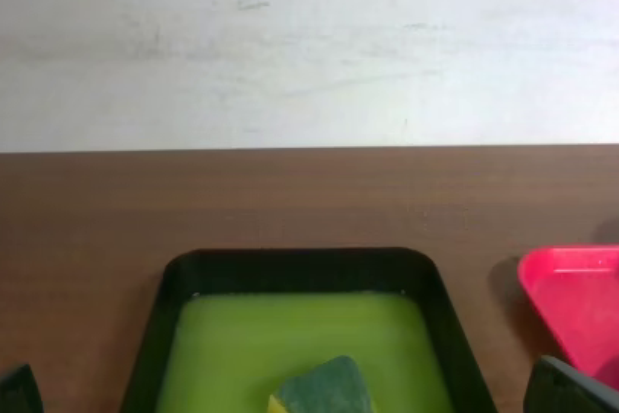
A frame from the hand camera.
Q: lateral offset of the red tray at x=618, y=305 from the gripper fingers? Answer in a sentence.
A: Centering the tool tip on the red tray at x=618, y=305 calls for a sideways translation of 25 centimetres right.
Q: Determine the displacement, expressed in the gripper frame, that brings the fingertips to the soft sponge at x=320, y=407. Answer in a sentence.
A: The gripper should go 2 centimetres right, 13 centimetres down and 12 centimetres forward.
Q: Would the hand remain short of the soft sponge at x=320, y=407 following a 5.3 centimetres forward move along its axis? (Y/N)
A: Y.
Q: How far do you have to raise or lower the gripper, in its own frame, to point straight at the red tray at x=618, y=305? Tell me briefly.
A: Go 15 centimetres down.
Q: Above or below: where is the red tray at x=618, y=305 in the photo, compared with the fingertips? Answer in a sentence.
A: In the photo, the red tray at x=618, y=305 is above the fingertips.
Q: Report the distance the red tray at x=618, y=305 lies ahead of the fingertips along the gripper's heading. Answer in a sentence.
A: Only counting the approach direction, the red tray at x=618, y=305 is forward of the fingertip plane by 23 centimetres.
